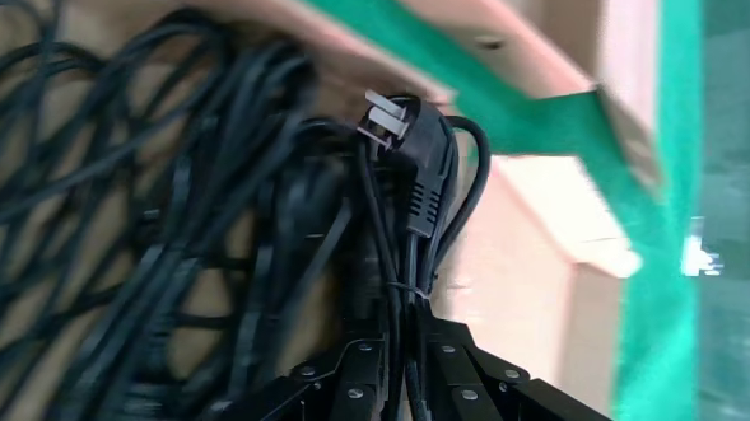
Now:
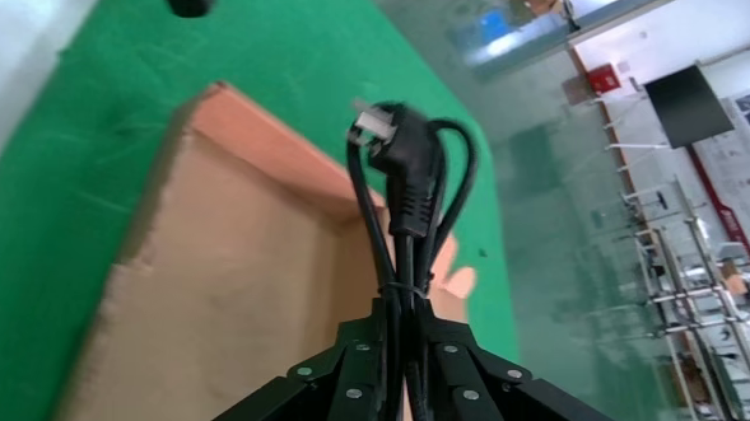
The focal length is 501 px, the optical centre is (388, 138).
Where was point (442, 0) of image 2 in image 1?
out of view
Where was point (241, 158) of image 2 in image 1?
out of view
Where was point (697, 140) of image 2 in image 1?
out of view
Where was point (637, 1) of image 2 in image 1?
out of view
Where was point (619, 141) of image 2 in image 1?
out of view
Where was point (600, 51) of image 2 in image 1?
out of view
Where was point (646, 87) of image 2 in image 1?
out of view
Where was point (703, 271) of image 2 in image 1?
out of view
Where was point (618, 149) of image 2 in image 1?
out of view
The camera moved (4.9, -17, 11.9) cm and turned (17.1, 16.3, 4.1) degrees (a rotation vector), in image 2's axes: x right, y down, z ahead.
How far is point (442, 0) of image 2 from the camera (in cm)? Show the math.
Same point in image 1: out of view, so can't triangulate
Estimated depth ≈ 364.2 cm
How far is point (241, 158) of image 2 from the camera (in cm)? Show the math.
Same point in image 1: out of view, so can't triangulate
Estimated depth ≈ 37.1 cm
